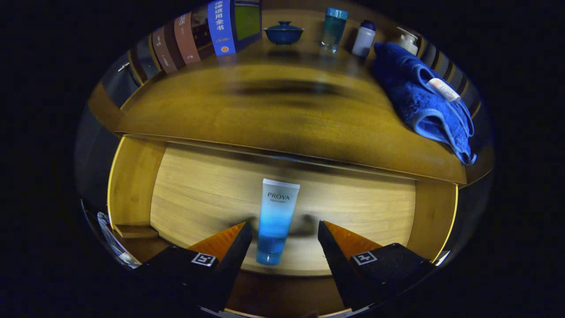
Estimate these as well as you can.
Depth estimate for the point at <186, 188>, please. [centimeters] I'd say 14.9 centimeters.
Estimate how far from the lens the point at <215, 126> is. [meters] Estimated at 0.092 meters.
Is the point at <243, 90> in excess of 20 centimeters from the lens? nope
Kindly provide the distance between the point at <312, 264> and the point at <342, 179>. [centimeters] ~12.6 centimeters
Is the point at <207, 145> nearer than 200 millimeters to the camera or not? yep
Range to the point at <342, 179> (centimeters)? The camera is 15.9 centimeters from the point at <342, 179>.
